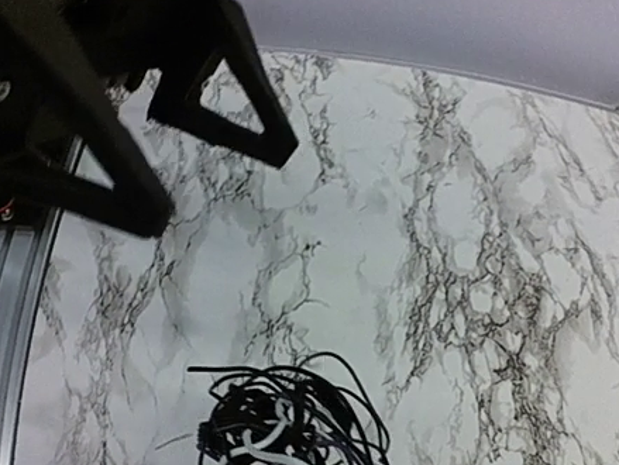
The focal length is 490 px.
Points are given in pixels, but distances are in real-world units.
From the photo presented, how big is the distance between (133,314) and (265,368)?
0.359 ft

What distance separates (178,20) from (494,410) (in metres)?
0.34

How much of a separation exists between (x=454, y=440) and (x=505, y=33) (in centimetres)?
50.1

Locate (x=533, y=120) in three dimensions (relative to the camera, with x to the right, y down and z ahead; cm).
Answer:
(26.5, -13.8, 52.9)

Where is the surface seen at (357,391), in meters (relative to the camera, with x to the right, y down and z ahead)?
(0.034, 0.115, 0.340)

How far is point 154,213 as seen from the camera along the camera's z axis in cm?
12.7

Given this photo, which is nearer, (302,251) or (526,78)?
(302,251)

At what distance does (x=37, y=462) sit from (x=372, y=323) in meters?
0.28

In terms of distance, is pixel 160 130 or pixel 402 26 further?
pixel 402 26

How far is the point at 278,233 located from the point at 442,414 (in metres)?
0.20

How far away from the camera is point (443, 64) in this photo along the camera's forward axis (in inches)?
24.23

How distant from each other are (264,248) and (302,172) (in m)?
0.09

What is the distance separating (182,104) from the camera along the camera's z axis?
0.21 meters

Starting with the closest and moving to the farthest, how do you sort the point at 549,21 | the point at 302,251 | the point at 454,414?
the point at 454,414 < the point at 302,251 < the point at 549,21

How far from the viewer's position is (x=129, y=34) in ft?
0.57

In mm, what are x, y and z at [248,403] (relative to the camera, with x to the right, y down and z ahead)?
(-24, 65, 177)

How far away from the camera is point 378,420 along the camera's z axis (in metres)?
0.33

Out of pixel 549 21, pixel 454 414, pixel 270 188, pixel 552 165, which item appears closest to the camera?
pixel 454 414

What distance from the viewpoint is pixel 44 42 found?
0.364 ft

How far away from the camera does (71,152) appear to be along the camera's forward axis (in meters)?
0.42

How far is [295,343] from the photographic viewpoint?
35.5 centimetres

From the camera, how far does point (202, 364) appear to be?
338 millimetres

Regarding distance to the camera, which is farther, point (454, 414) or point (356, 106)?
point (356, 106)
